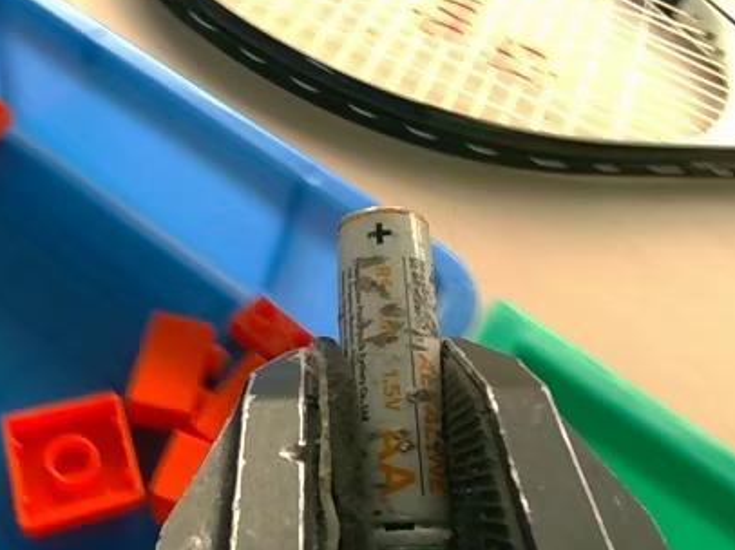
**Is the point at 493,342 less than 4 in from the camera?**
No

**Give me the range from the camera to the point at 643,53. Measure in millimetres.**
369 mm

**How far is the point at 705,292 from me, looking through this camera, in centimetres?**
29.0 cm

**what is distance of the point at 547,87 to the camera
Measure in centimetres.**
33.0 cm

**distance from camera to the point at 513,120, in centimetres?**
30.8 cm

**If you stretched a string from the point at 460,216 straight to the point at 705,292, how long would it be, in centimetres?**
10.2 cm

